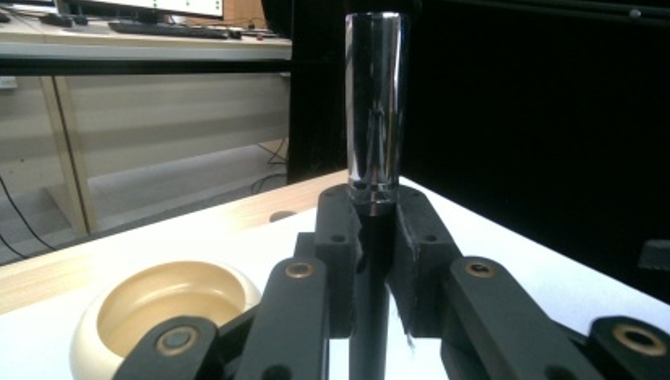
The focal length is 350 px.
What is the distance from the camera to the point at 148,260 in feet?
1.30

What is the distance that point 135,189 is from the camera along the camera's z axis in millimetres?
1612

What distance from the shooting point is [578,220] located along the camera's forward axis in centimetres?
91.0

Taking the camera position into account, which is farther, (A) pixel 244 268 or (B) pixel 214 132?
(B) pixel 214 132

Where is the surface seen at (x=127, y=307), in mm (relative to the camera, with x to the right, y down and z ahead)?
(-124, 71, 210)

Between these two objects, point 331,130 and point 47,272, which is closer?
point 47,272

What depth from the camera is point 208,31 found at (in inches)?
62.05

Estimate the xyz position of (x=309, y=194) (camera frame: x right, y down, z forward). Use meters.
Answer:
(-0.043, 0.007, 0.587)

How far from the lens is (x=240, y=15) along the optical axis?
1.94 metres

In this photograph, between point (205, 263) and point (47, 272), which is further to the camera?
point (47, 272)

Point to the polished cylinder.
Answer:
(375,107)

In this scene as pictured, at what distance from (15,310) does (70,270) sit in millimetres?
77

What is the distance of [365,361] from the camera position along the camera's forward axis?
101 mm

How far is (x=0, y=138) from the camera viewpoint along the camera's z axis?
1.06 meters

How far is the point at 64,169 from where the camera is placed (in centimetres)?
122.0

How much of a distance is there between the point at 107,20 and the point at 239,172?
3.010 feet

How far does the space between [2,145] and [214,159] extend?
0.95 metres

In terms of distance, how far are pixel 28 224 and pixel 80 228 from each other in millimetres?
153
